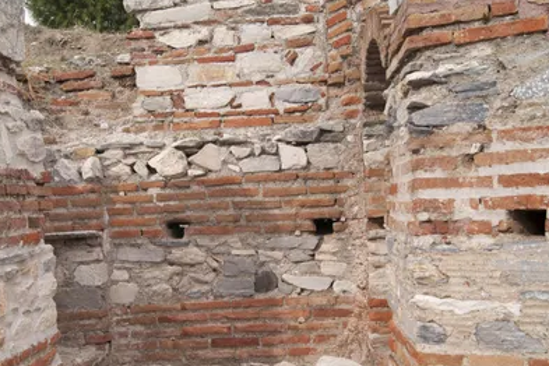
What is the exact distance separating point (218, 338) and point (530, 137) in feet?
8.29

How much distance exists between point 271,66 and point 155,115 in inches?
37.8

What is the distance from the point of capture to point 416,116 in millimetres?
2728

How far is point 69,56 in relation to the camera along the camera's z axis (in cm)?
458

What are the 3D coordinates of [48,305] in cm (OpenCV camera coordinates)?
(-133, 72, 319)

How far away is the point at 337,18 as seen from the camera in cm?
415

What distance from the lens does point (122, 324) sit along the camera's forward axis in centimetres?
409

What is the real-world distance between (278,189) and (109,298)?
4.90 ft

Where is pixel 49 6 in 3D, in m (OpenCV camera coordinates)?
(-4.84, -3.80, 11.81)

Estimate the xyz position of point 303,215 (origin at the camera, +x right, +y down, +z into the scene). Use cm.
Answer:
(21, 24, 411)

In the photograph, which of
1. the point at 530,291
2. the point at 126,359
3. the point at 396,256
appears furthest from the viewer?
the point at 126,359

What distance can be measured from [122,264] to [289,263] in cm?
125

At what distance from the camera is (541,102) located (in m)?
2.55

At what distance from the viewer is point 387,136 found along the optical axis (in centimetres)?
375

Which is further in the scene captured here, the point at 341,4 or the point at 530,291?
the point at 341,4

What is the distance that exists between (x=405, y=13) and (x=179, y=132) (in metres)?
2.04

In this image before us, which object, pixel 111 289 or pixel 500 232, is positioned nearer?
pixel 500 232

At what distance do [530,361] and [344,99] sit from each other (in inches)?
88.0

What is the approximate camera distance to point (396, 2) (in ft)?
9.58

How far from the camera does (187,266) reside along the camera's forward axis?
4.11 meters

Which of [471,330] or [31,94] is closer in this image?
[471,330]

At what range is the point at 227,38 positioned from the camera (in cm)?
431

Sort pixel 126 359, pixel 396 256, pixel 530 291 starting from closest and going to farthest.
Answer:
1. pixel 530 291
2. pixel 396 256
3. pixel 126 359
